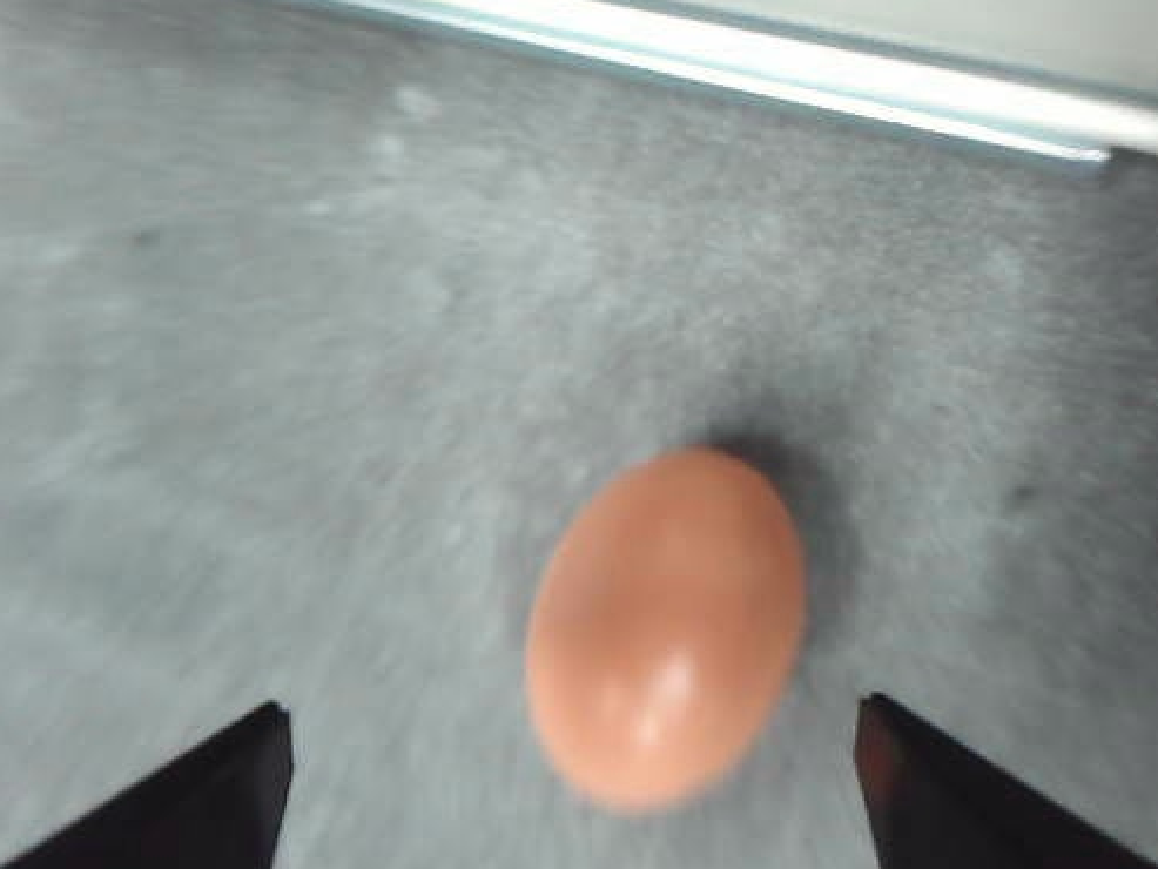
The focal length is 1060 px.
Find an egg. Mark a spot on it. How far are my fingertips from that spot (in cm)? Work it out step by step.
Where the fingertips would meet: pixel (581, 732), depth ≈ 12.3 cm
Egg: pixel (665, 623), depth ≈ 16.1 cm
Ahead = object depth − fingertip depth = 16.1 − 12.3 = 3.8 cm
Right of the fingertips ≈ 1.3 cm
Down from the fingertips ≈ -0.8 cm
Distance = √(ahead² + right² + down²) = √(3.8² + 1.3² + (-0.8)²) = 4.1 cm
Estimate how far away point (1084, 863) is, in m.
0.084
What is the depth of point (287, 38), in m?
0.240
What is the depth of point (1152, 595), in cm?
17.7
